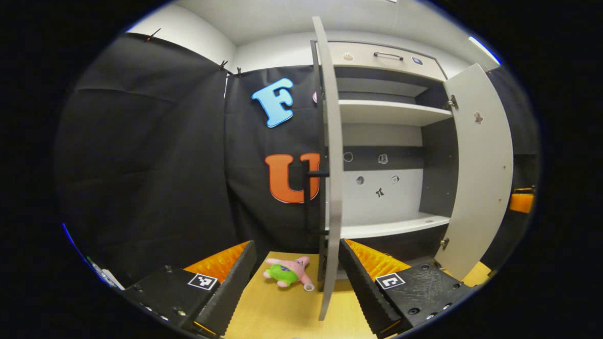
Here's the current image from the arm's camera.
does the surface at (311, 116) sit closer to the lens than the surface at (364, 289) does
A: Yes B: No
B

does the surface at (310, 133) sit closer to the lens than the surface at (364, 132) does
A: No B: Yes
A

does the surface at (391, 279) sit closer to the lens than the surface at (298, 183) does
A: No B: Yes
B

